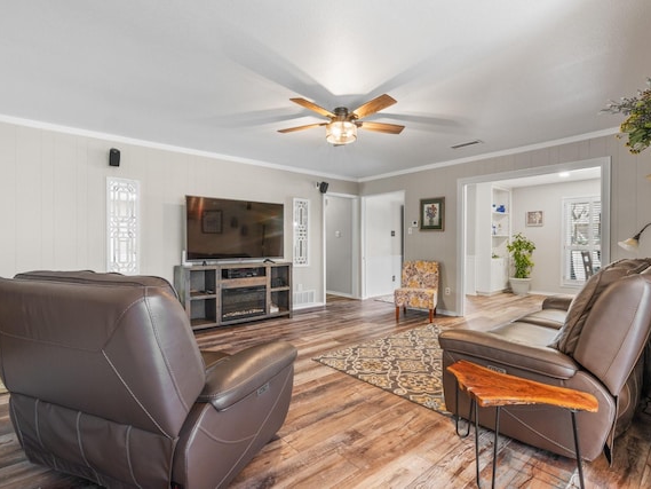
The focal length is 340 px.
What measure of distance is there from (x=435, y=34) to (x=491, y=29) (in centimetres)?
32

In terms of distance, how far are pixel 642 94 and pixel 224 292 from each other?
4404 mm

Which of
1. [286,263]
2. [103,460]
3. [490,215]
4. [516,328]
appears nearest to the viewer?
[103,460]

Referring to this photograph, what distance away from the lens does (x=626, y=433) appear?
2.06 meters

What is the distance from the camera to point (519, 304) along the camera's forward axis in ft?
21.5

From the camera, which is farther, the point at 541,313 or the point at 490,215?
the point at 490,215

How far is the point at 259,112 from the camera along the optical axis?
133 inches

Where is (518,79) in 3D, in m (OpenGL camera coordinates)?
(1.51, 1.29, -2.66)

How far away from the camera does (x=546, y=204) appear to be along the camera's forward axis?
765 cm

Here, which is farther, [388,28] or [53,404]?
[388,28]

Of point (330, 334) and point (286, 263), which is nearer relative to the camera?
point (330, 334)

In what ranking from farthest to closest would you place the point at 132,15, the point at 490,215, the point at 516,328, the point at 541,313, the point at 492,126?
the point at 490,215, the point at 492,126, the point at 541,313, the point at 516,328, the point at 132,15

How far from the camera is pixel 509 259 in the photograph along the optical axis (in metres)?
8.03

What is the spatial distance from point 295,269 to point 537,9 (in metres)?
4.71

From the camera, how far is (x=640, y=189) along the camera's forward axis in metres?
3.69

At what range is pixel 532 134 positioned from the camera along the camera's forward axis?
157 inches

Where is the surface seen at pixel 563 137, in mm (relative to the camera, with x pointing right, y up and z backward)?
(2886, 1291, -4124)

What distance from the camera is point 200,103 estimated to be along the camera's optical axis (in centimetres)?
318

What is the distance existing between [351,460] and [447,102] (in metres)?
2.91

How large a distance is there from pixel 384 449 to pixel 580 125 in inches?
153

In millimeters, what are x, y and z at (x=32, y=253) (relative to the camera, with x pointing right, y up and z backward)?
(-3166, -99, -3685)

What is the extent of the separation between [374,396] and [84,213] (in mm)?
3801

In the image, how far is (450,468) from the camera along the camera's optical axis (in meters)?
1.76
